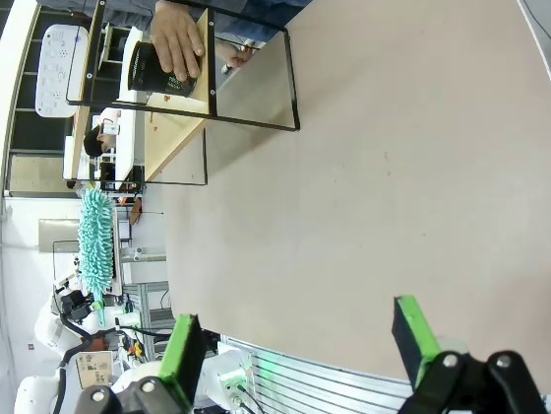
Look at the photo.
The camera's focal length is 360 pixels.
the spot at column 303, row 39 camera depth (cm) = 56.2
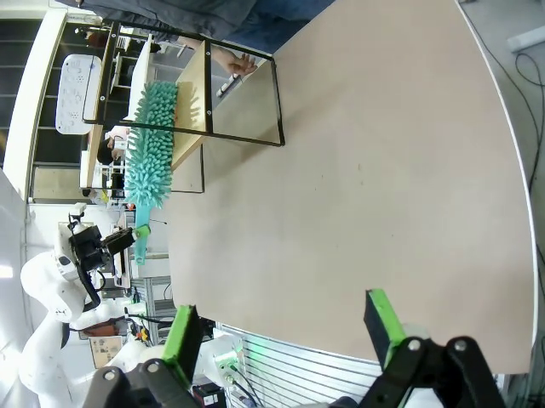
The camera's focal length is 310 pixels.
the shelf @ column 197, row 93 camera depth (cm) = 51.5
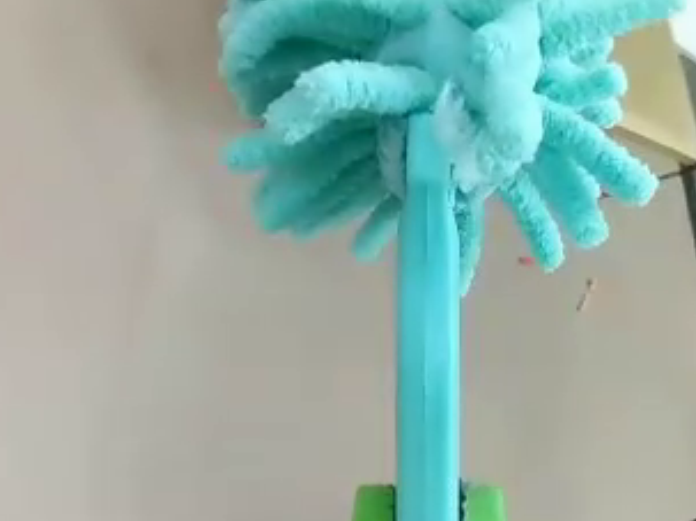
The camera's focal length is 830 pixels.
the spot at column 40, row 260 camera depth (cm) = 42.3
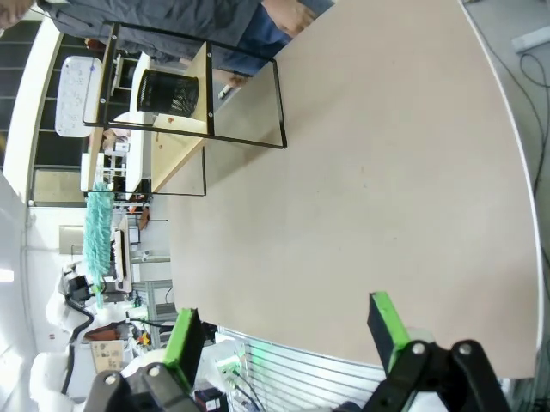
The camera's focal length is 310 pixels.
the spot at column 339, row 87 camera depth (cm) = 45.8
